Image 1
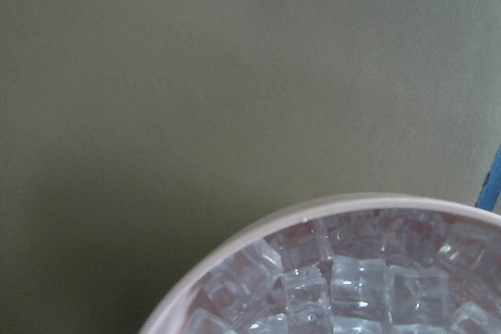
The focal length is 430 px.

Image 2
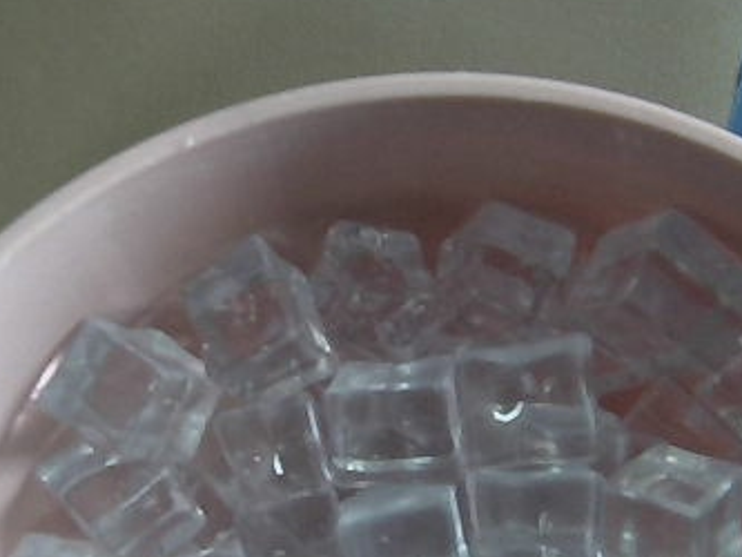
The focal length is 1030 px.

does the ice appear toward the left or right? left
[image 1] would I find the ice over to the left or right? right
